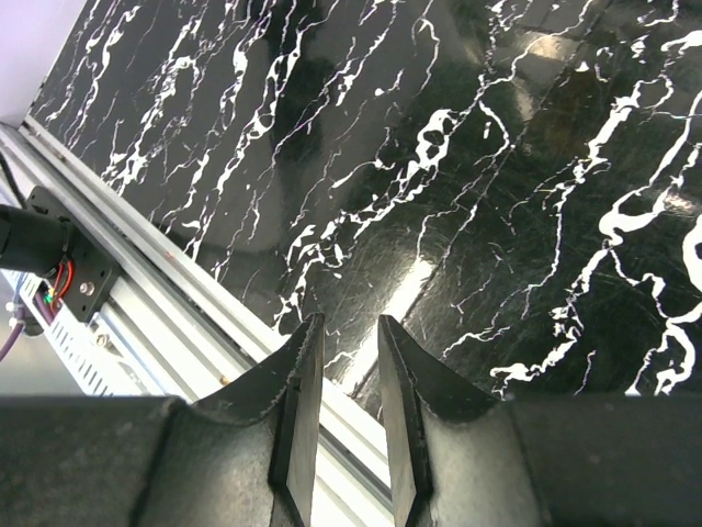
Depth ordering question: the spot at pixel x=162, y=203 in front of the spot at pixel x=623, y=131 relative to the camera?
no

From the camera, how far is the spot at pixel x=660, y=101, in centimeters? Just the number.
24

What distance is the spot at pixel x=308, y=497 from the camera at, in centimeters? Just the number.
10

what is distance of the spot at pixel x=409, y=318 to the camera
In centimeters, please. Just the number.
28

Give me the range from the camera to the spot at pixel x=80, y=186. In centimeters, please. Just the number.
48

